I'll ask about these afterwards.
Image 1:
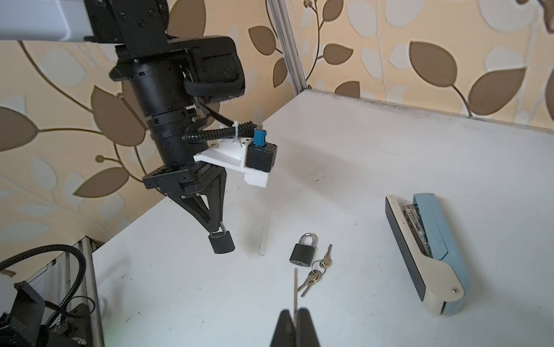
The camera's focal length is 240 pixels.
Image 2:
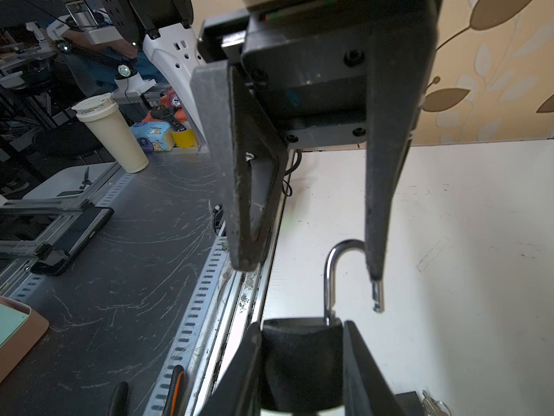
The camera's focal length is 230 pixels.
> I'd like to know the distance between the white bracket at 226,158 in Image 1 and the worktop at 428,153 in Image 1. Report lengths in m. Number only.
0.363
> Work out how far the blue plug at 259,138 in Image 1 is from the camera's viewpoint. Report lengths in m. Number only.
0.284
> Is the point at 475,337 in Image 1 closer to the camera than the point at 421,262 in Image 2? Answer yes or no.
Yes.
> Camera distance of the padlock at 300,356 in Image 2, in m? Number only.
0.084
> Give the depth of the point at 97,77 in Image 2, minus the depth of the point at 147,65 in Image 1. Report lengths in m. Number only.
1.017
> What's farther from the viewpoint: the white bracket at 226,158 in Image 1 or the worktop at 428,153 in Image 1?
worktop
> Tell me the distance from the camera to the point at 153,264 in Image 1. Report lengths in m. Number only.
0.481
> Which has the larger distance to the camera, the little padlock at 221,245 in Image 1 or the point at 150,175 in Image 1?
little padlock at 221,245 in Image 1
